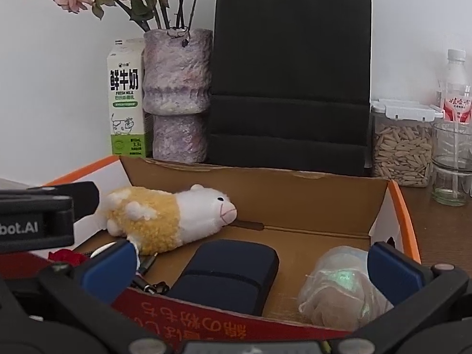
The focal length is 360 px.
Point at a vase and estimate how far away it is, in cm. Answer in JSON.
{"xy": [177, 57], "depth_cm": 56.6}
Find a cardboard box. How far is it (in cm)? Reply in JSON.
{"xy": [301, 214], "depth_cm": 38.4}
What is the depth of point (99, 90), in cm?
76.6
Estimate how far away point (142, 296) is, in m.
0.17
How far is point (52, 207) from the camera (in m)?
0.12
